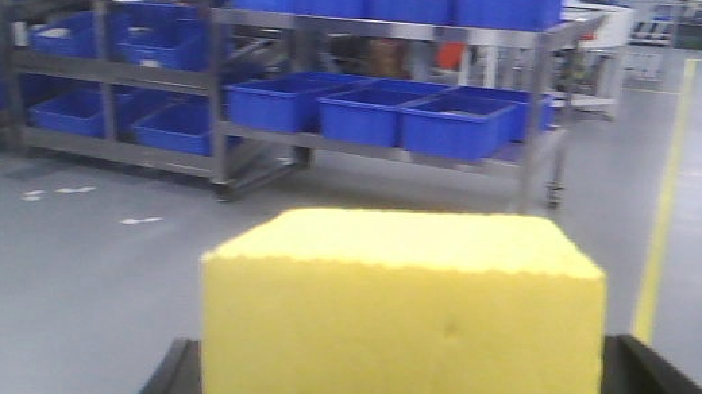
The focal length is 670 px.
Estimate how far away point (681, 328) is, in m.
2.08
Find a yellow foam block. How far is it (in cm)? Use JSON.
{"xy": [401, 363], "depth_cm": 8.1}
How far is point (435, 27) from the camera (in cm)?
244.2
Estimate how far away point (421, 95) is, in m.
2.95
